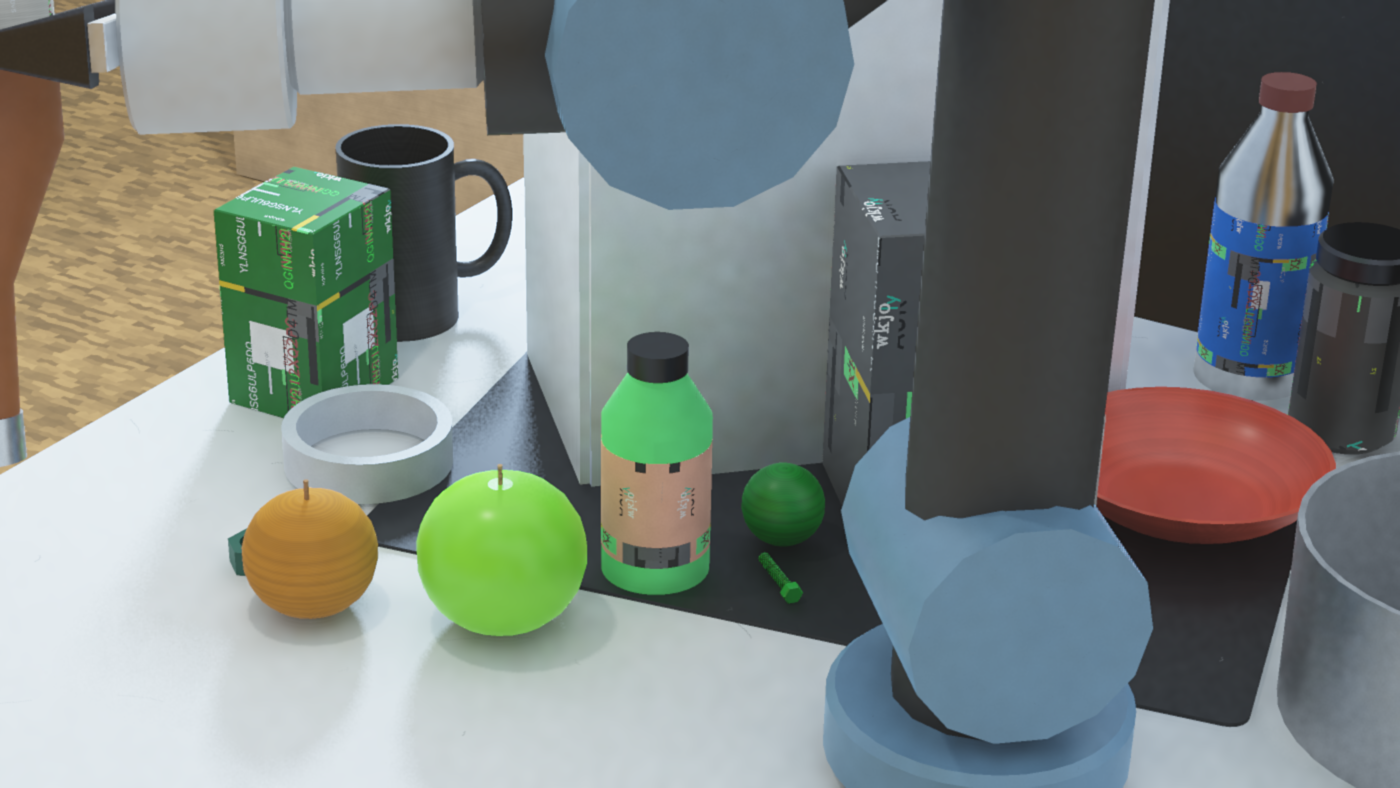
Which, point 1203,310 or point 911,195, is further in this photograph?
point 1203,310

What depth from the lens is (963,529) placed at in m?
0.97

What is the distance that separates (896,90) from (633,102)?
424mm

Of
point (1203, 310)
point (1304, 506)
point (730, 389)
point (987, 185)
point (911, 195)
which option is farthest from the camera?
point (1203, 310)

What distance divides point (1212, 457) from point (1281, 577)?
0.371 ft

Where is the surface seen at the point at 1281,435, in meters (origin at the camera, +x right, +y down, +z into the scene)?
(0.315, 0.022, 1.299)

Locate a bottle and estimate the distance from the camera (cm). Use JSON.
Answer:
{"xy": [656, 471], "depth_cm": 115.8}

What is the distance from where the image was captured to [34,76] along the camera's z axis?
31.34 inches

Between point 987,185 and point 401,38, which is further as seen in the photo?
point 987,185

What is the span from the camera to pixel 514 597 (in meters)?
1.12

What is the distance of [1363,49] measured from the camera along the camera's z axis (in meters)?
1.56

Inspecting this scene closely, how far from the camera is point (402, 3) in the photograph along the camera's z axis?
0.84 m

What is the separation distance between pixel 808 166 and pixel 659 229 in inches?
3.27

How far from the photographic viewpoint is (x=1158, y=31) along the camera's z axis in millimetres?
1242

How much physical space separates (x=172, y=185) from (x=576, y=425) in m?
2.52

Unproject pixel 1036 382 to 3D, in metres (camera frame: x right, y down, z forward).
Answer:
(0.133, -0.005, 0.948)

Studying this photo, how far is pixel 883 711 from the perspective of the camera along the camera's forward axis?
3.424 feet

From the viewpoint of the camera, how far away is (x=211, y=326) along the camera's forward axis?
323.4 centimetres
